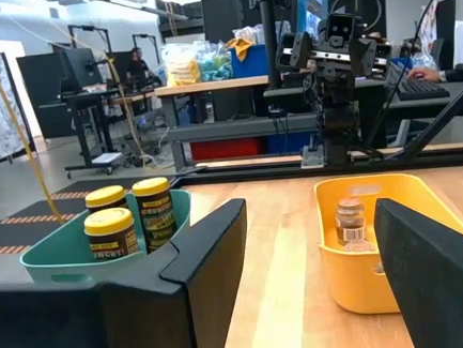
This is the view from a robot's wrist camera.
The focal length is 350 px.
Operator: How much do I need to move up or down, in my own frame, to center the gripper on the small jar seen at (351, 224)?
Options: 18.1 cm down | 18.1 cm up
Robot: 18.1 cm down
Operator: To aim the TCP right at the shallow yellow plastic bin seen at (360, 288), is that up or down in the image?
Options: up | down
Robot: down
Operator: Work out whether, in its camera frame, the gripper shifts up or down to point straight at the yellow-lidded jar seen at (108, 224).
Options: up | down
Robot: down
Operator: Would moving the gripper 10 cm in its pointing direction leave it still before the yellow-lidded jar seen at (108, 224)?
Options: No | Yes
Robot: Yes
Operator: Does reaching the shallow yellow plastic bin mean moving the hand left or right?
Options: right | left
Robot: right
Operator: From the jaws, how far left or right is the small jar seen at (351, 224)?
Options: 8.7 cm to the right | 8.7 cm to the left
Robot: 8.7 cm to the right
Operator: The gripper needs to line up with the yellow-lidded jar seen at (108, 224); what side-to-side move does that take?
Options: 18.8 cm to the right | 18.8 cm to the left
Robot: 18.8 cm to the left
